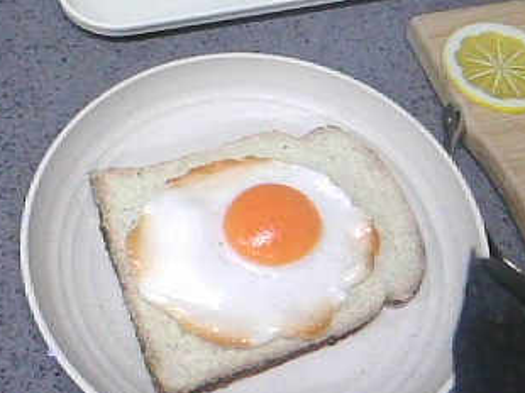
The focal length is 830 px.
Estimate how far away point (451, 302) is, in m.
0.355
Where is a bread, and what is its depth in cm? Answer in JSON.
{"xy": [188, 365], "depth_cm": 32.5}
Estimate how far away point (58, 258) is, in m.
0.360
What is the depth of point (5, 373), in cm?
33.8
